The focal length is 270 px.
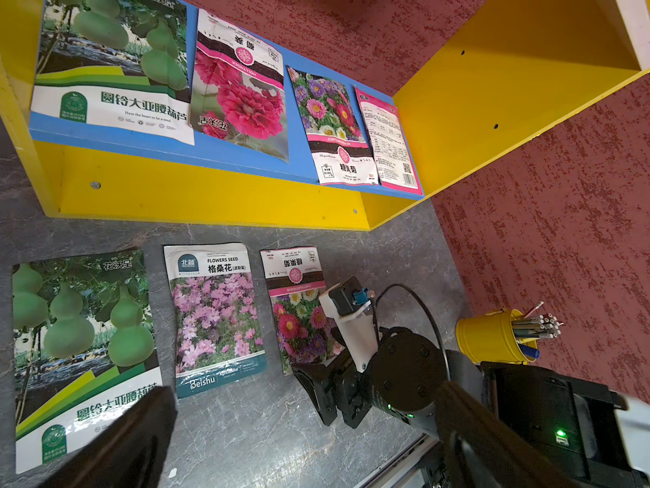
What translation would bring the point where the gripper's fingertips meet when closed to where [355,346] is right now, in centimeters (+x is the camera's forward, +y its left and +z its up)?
(21.0, -4.0, -5.5)

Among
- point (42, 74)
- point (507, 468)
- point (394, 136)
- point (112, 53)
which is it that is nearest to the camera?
point (507, 468)

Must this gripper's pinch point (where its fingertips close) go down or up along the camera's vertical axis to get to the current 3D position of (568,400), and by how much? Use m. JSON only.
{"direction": "down", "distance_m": 0.062}

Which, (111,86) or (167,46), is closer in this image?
(111,86)

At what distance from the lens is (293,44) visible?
0.561 meters

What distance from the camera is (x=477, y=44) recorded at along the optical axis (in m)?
0.415

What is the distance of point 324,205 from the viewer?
1.714ft

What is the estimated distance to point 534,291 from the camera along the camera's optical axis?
68.6cm

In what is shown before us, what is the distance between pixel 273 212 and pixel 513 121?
35.7 centimetres

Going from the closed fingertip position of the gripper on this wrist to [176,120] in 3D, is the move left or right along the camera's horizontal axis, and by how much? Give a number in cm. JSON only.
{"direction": "left", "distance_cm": 13.3}

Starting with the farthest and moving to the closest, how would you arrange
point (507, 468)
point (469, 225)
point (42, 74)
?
point (469, 225), point (42, 74), point (507, 468)

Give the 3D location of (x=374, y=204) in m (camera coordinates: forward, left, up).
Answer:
(0.567, -0.098, 0.076)

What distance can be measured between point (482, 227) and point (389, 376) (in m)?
0.657

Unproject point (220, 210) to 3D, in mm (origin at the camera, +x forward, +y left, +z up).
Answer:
(393, 155, 46)

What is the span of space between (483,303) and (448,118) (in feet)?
1.696

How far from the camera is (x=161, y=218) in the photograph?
0.340 m

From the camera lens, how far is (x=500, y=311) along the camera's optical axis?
1.987 feet

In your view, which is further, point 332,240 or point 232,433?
point 332,240

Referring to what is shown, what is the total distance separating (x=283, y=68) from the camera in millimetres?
369

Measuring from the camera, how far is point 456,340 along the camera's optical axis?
0.643m

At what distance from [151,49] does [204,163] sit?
4.53 inches

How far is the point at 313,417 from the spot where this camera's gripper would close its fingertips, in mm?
340

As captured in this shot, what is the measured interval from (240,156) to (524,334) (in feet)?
1.902

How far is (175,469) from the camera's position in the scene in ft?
0.906

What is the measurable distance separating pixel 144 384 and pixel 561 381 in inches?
15.23

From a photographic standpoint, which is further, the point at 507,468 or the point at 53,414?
the point at 53,414

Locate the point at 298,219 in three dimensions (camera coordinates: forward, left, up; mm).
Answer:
(475, 48, 40)
